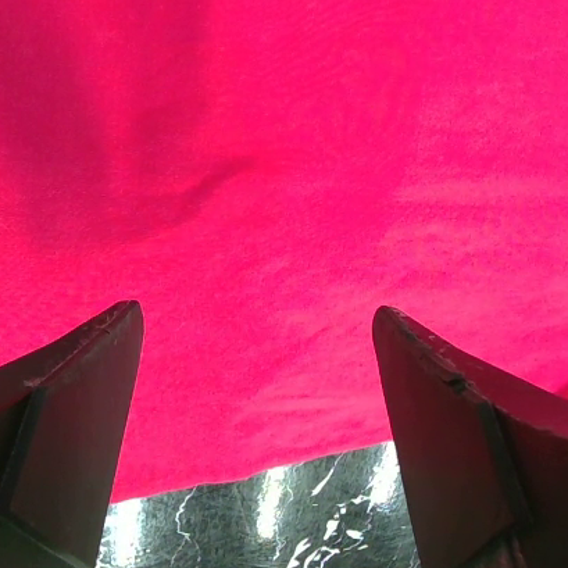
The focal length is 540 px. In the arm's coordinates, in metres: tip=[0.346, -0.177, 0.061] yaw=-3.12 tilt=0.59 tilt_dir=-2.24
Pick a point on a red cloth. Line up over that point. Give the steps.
Red cloth: at (277, 125)
Where the gripper would land: (206, 254)
Gap right in the image: about 0.025 m
Gap up in the image: about 0.043 m
Image right, in the arm's axes = (cos(yaw), sin(yaw)) = (cos(-3.12), sin(-3.12)) = (-1.000, -0.022)
Image up, in the arm's axes = (-sin(yaw), cos(yaw)) = (0.022, -1.000)
Move = gap right * image right + gap up * image up = 0.025 * (-1.000, -0.022) + 0.043 * (0.022, -1.000) = (-0.024, -0.044) m
New position = tip + move = (0.346, -0.177) + (-0.024, -0.044) = (0.322, -0.221) m
Distance to move = sqrt((-0.024)^2 + (-0.044)^2) = 0.050 m
Lined up before moving (within 0.02 m)? 0.050 >= 0.02, so no
